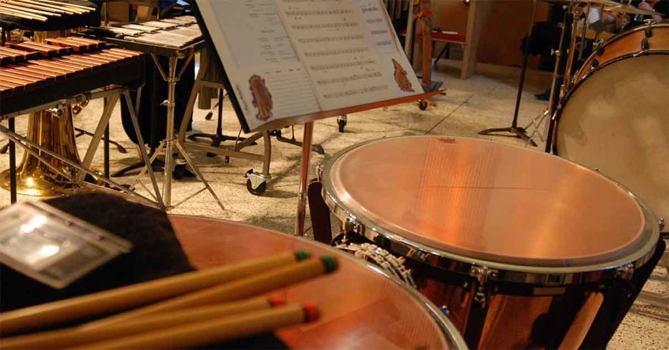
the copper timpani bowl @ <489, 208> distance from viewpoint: 211 centimeters
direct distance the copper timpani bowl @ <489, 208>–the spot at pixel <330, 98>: 39 centimeters
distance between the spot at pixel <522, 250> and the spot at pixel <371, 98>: 49 centimeters
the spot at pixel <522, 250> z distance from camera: 196 centimeters
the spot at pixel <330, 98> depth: 212 centimeters
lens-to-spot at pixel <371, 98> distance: 223 centimeters
